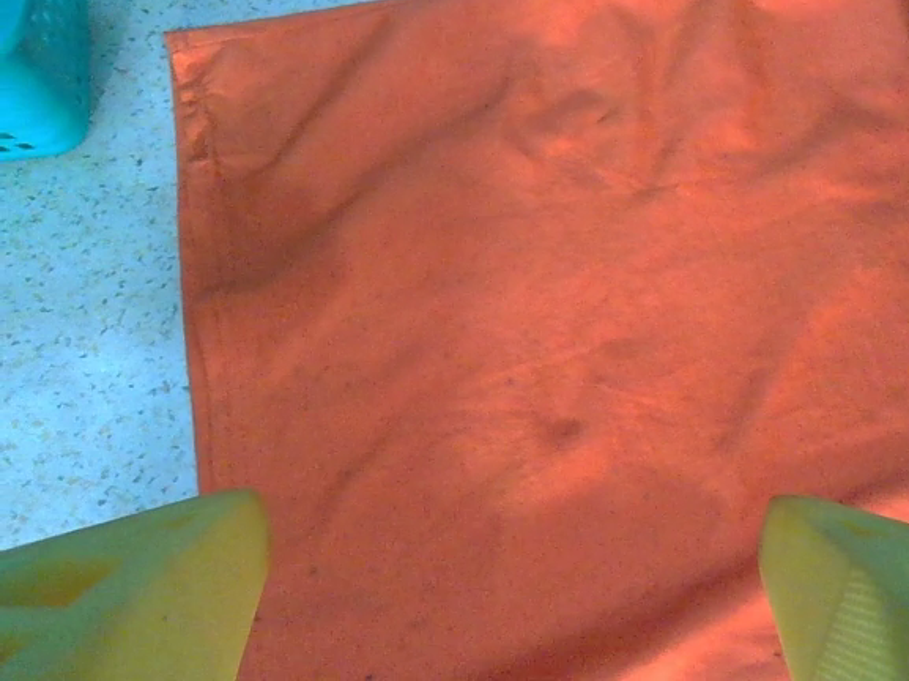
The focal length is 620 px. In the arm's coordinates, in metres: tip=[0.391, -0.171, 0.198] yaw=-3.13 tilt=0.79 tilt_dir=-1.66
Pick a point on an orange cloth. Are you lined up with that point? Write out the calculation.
Orange cloth: pixel (569, 270)
Spot straight below the gripper: (469, 508)
Gap right in the image: about 0.046 m
Gap up in the image: about 0.111 m
Image right, in the arm's axes = (cos(yaw), sin(yaw)) = (cos(-3.13), sin(-3.13)) = (-1.000, -0.012)
Image up, in the arm's axes = (-sin(yaw), cos(yaw)) = (0.012, -1.000)
Move = gap right * image right + gap up * image up = 0.046 * (-1.000, -0.012) + 0.111 * (0.012, -1.000) = (-0.045, -0.112) m
Goal = tip + move = (0.391, -0.171) + (-0.045, -0.112) = (0.346, -0.283) m
Distance to move = sqrt((-0.045)^2 + (-0.112)^2) = 0.121 m
Lined up (within 0.02 m)? 0.121 >= 0.02, so no
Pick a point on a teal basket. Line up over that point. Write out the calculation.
Teal basket: pixel (65, 106)
Spot straight below the gripper: (469, 508)
Gap right in the image: about -0.186 m
Gap up in the image: about 0.168 m
Image right, in the arm's axes = (cos(yaw), sin(yaw)) = (cos(-3.13), sin(-3.13)) = (-1.000, -0.012)
Image up, in the arm's axes = (-sin(yaw), cos(yaw)) = (0.012, -1.000)
Move = gap right * image right + gap up * image up = -0.186 * (-1.000, -0.012) + 0.168 * (0.012, -1.000) = (0.188, -0.166) m
Goal = tip + move = (0.391, -0.171) + (0.188, -0.166) = (0.579, -0.337) m
Distance to move = sqrt(0.188^2 + (-0.166)^2) = 0.251 m
Lined up before the move (within 0.02 m)? 0.251 >= 0.02, so no
